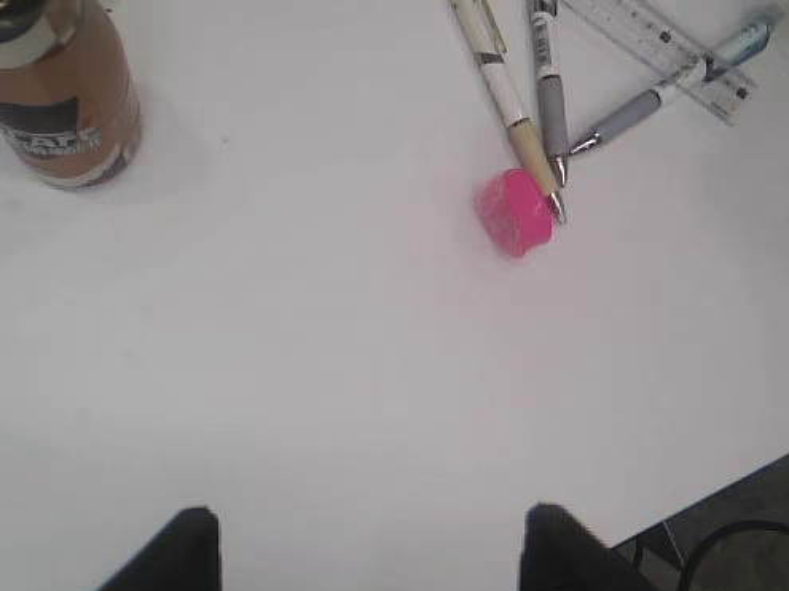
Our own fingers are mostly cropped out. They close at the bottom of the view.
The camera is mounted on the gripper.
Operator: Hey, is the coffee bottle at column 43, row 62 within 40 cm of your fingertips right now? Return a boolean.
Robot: True
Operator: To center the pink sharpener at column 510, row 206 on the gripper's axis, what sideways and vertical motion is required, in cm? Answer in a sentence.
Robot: Depth aside, aligning with the pink sharpener at column 510, row 206 needs a move of 6.5 cm to the right and 0.8 cm up.
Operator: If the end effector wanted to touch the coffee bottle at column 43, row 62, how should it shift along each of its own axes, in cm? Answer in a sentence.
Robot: The fingertips will meet the coffee bottle at column 43, row 62 after a gripper-frame move of 10.6 cm to the left, 7.0 cm up and 17.3 cm forward.
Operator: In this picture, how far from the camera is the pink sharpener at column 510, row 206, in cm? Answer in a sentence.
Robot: The pink sharpener at column 510, row 206 appears at a camera distance of 35.8 cm.
